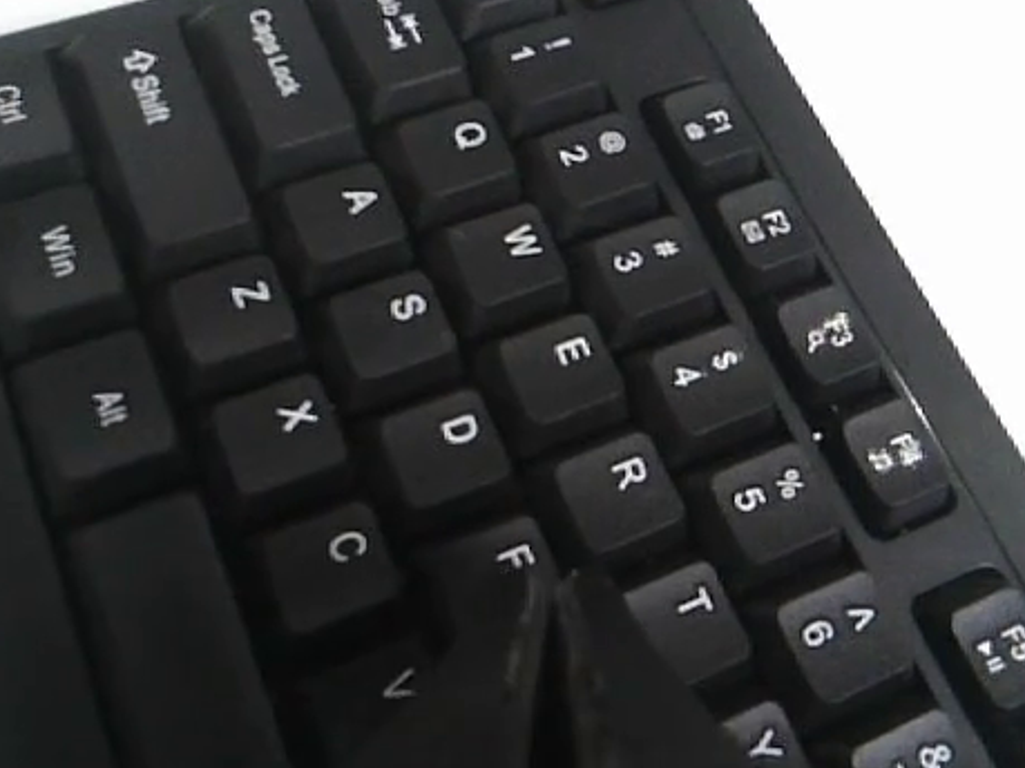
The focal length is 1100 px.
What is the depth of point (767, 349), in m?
0.156
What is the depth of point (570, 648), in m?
0.096
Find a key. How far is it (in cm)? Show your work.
Pixel: (41, 248)
Edges: (28, 200), (71, 343)
Size in the image = √((71 − 28)² + (343 − 200)²) = 149 px
True size ≈ 2.1 cm
Depth = focal length × true size / size in the image = 1100 × 2.1 / 149 = 15.5 cm
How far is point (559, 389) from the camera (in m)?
0.147
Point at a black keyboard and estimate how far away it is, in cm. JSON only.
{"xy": [304, 298], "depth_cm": 15.1}
